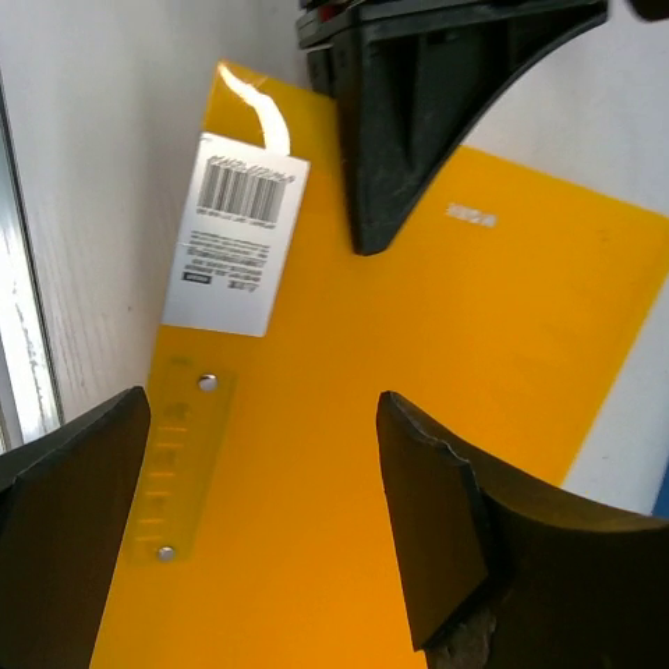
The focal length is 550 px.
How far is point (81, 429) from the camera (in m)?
0.110
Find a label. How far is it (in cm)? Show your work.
Position in the image: (236, 230)
Edge pixels: (214, 331), (256, 145)
Apparent size = √((256 − 214)² + (331 − 145)²) = 191 px
Actual size ≈ 7.1 cm
Distance = focal length × actual size / apparent size = 550 × 7.1 / 191 = 20.4 cm
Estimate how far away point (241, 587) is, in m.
0.260
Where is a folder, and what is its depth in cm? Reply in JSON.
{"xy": [508, 307], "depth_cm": 24.5}
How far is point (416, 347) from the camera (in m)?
0.240
